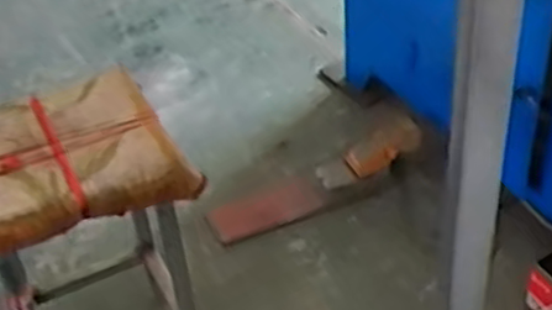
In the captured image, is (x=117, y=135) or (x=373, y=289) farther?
(x=373, y=289)

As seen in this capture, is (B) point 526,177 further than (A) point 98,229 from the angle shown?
No

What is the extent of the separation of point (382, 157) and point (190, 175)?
3.021 feet

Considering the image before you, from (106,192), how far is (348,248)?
3.082 ft

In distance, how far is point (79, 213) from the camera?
4.018 feet

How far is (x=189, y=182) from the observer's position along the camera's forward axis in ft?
4.160

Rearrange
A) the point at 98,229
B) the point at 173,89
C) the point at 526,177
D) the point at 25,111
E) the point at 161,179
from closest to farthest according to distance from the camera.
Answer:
1. the point at 161,179
2. the point at 25,111
3. the point at 526,177
4. the point at 98,229
5. the point at 173,89

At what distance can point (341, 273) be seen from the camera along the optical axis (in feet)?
6.661

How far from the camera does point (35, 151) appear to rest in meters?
1.333

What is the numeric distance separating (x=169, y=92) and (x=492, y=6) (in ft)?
5.787

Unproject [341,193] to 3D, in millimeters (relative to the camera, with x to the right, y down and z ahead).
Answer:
(164, 96, 2008)

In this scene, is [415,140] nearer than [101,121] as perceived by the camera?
No

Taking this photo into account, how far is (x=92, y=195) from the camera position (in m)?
1.234

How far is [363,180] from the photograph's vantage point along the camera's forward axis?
6.677 feet

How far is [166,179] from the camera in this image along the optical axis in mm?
1264

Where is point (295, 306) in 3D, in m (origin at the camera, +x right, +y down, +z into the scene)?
(0.045, 0.344, 1.818)

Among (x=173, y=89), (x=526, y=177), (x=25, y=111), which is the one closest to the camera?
(x=25, y=111)

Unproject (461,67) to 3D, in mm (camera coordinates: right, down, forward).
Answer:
(203, -96, 875)

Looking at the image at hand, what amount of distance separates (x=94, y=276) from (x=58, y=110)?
44.0cm

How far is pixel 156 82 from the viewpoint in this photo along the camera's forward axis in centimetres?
246.6

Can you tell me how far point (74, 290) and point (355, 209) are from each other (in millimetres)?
721

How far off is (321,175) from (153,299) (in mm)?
527

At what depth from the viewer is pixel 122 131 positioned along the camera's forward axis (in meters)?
1.377
